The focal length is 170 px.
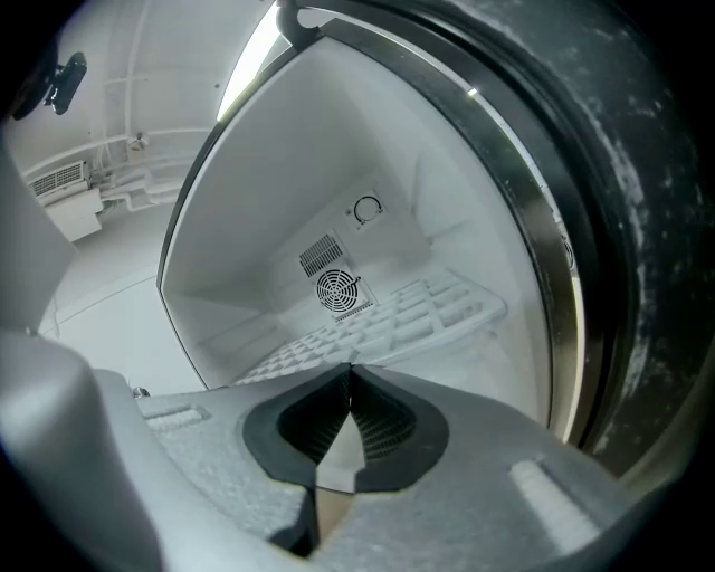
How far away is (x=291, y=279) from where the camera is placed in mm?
339

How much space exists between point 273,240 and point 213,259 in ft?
0.351

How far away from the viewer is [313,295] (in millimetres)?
329

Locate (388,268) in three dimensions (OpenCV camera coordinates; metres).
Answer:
(0.050, -0.023, 0.271)

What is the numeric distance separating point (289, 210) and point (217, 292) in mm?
210

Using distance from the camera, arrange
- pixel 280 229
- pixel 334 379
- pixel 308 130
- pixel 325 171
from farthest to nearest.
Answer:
pixel 280 229 → pixel 325 171 → pixel 308 130 → pixel 334 379

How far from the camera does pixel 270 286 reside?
359 mm

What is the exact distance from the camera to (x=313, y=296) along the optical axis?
32.9 centimetres

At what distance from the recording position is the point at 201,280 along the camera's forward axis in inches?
9.11

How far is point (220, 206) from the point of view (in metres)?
0.143

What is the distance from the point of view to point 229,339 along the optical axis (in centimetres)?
25.2

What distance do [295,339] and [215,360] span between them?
178 millimetres

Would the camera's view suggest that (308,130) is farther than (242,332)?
No

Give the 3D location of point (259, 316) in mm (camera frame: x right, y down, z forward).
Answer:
(-208, 73, 327)

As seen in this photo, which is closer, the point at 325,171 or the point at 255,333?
the point at 325,171

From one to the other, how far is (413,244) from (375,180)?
0.385 feet

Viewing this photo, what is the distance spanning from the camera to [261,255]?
1.008ft
